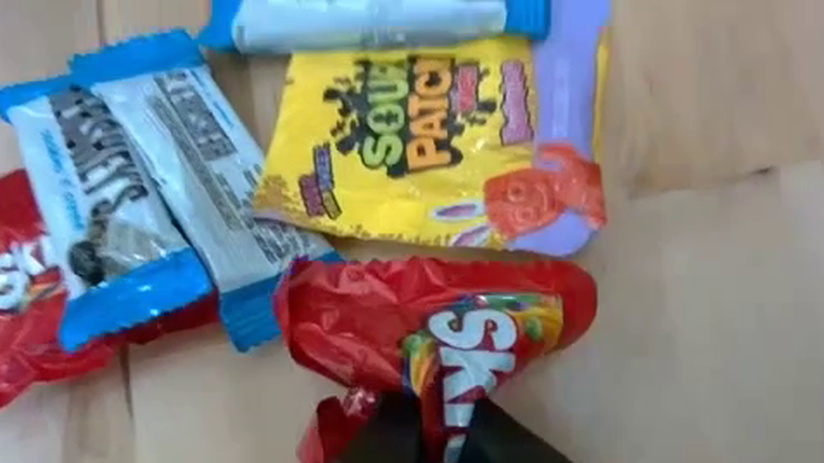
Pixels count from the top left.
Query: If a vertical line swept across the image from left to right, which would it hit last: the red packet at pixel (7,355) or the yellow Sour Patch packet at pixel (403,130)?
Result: the yellow Sour Patch packet
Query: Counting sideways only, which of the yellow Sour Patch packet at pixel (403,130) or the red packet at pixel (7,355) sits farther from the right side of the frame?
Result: the red packet
